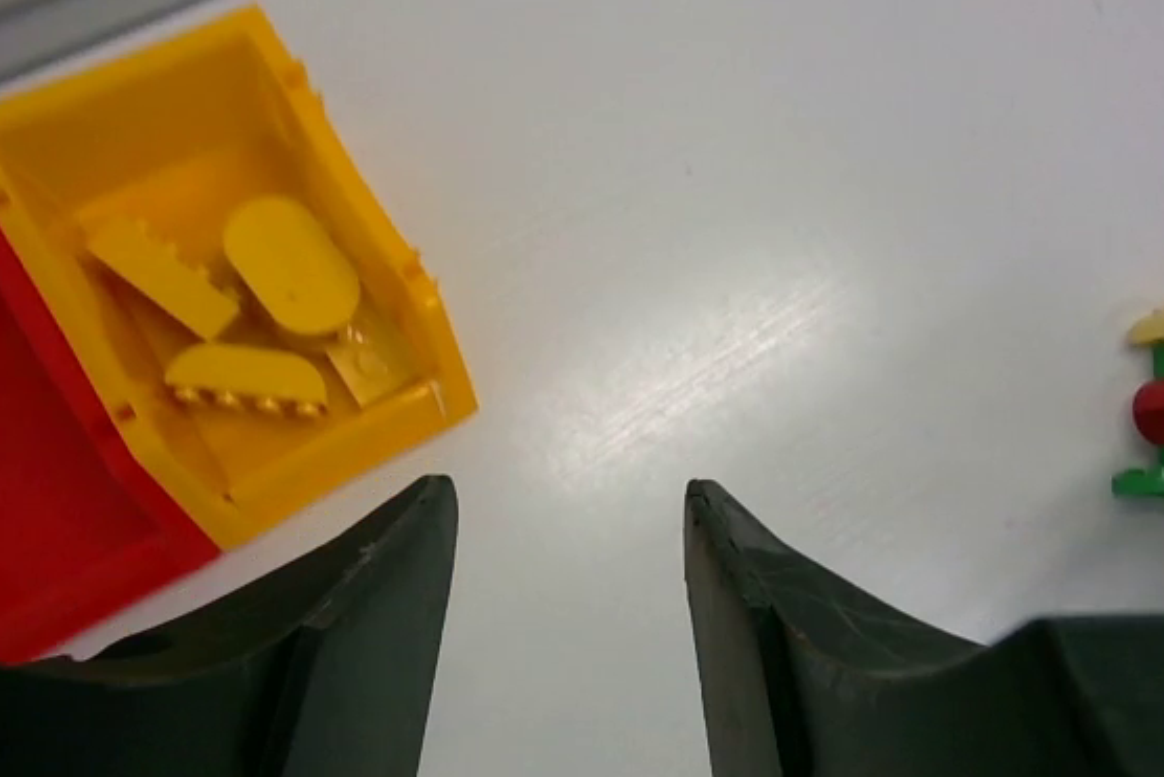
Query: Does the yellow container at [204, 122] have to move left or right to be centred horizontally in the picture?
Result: Right
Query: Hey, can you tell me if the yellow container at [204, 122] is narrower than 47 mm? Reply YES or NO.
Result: NO
